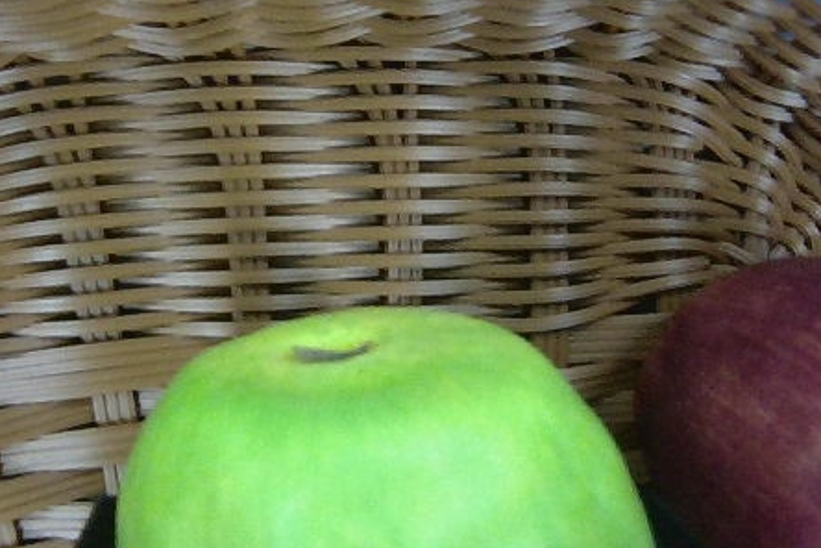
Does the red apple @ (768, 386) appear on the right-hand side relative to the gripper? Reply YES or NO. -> YES
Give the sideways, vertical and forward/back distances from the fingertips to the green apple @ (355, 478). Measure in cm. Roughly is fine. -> left: 1 / up: 3 / back: 4
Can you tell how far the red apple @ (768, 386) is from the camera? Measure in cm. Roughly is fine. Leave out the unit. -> 15
